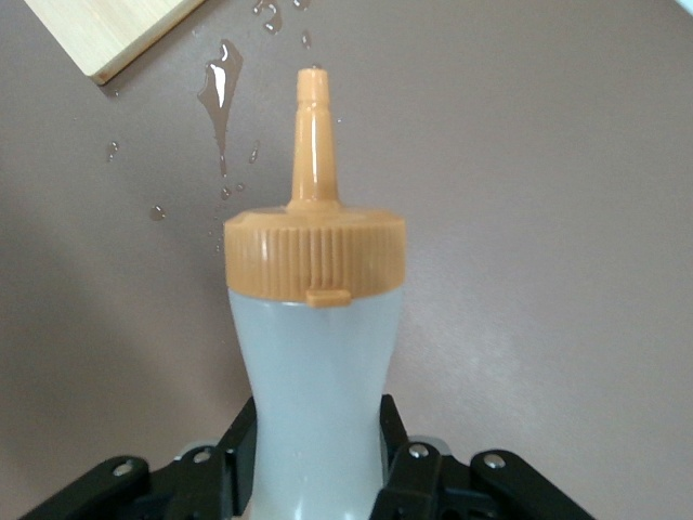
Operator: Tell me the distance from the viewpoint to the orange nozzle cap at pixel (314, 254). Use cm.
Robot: Around 10.2 cm.
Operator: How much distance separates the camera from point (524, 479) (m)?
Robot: Around 0.101 m.
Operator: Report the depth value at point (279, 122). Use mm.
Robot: Around 318 mm.
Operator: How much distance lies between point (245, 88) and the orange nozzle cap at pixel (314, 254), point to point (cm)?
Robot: Around 26.6 cm.
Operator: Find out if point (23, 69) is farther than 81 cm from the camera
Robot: No.
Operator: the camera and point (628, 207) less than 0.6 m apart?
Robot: Yes.
